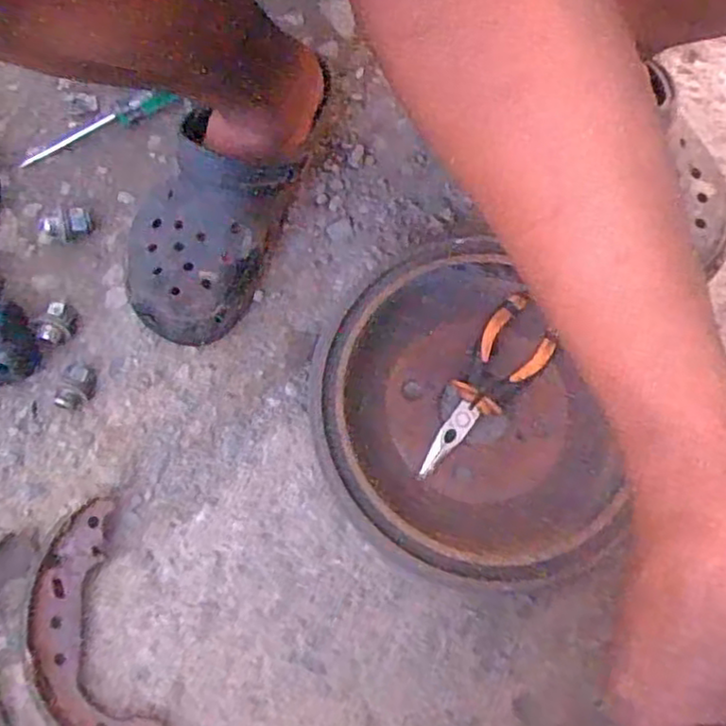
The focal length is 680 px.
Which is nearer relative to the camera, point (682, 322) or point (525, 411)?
point (682, 322)

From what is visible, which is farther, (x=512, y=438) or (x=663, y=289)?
(x=512, y=438)

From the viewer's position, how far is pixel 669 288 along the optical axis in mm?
226

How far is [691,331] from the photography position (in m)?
0.221

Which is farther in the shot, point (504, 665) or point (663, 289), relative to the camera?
point (504, 665)

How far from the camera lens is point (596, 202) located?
0.233m

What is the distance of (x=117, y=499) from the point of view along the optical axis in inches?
19.86

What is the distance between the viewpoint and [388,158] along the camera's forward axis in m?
0.583

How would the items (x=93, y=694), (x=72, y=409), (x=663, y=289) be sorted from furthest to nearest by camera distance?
(x=72, y=409)
(x=93, y=694)
(x=663, y=289)

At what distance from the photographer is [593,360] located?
236mm

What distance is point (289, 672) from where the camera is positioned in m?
0.495

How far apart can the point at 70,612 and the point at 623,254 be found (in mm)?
430

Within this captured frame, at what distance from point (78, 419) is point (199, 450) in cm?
9.9

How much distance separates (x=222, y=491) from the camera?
0.517 metres

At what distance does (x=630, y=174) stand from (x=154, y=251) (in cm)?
37.9

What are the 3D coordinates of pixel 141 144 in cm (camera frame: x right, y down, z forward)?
(-19.3, -19.1, 56.3)

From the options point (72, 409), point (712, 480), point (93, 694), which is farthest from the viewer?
point (72, 409)

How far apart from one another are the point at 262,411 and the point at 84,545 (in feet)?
0.519

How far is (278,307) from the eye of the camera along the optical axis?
0.553m

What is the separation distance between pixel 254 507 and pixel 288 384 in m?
0.096

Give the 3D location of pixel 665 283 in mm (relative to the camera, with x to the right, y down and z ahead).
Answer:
(97, -27, 227)

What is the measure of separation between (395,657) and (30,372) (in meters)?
0.346

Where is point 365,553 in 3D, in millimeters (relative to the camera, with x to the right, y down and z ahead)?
(0, 136, 512)
